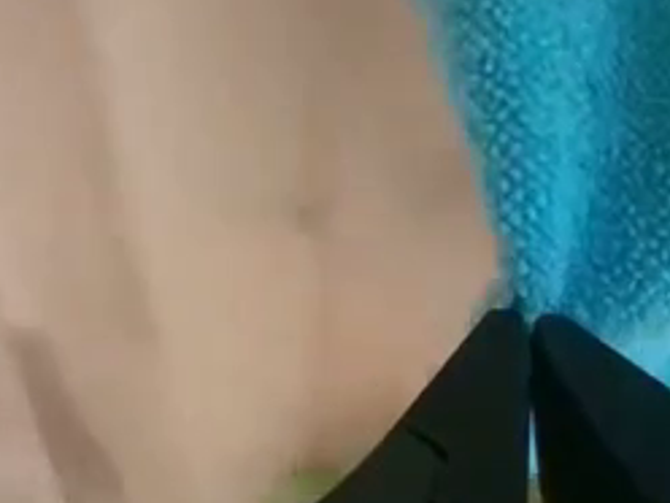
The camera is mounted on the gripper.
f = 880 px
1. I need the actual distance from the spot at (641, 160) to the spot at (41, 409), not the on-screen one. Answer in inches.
roughly 8 inches
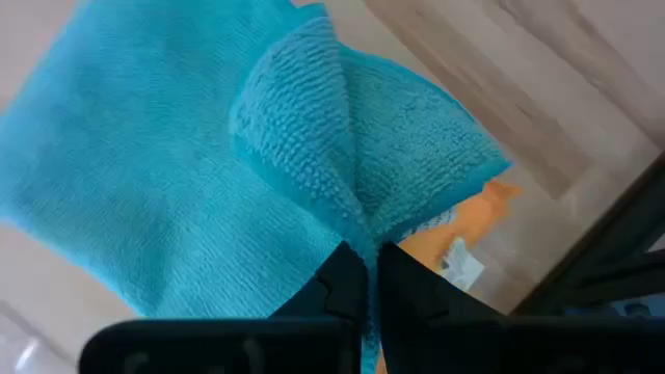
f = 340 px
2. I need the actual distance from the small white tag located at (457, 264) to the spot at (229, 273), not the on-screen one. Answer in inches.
roughly 4 inches
